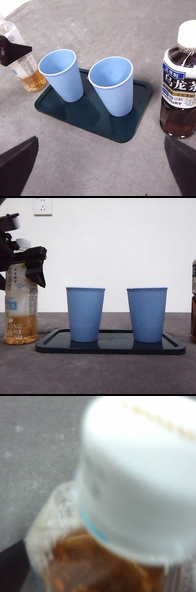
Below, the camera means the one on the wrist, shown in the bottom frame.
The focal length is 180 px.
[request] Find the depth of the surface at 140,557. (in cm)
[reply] 31.2 cm.
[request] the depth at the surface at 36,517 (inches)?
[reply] Depth: 10.1 in.
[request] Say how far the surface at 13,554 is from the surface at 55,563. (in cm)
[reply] That's roughly 6.2 cm.
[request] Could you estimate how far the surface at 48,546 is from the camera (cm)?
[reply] Approximately 16.0 cm.
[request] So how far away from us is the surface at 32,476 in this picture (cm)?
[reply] Approximately 29.7 cm.
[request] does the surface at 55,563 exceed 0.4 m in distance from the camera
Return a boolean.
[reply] False
